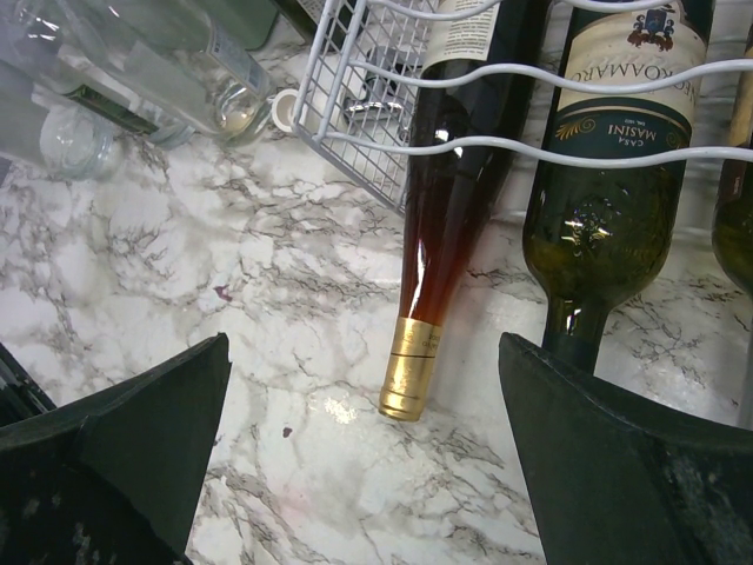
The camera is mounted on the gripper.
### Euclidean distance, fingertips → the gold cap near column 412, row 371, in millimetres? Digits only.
141

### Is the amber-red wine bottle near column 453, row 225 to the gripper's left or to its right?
right

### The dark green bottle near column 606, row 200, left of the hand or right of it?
right

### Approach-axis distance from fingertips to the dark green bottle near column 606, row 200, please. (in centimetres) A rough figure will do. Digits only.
10

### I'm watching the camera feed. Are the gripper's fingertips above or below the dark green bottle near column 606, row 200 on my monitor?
below

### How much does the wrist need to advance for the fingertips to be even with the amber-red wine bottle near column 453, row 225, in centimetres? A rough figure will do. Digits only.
13

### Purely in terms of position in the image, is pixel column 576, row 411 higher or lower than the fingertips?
lower

